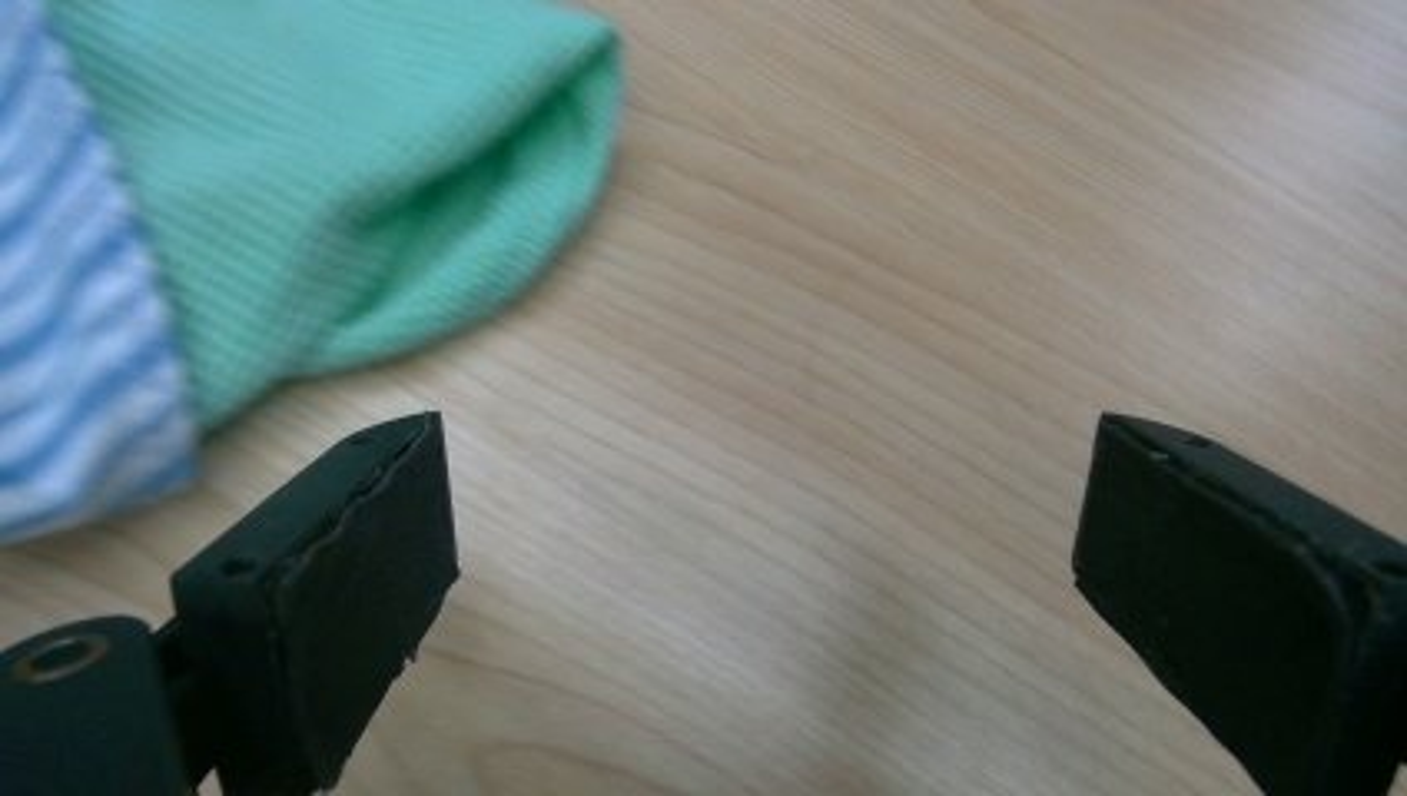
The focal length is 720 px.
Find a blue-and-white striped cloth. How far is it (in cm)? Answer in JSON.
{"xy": [94, 419], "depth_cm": 11.3}
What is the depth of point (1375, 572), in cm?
5.6
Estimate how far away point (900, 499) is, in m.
0.13
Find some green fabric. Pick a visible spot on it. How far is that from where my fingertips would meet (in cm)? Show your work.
Where the fingertips would meet: pixel (759, 439), depth ≈ 11.2 cm
Green fabric: pixel (363, 140), depth ≈ 13.2 cm
Ahead = object depth - fingertip depth = 13.2 - 11.2 = 2.0 cm
Right of the fingertips ≈ -7.1 cm
Down from the fingertips ≈ -5.4 cm
Total distance = √(ahead² + right² + down²) = √(2.0² + (-7.1)² + (-5.4)²) = 9.1 cm
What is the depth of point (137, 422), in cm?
11.5
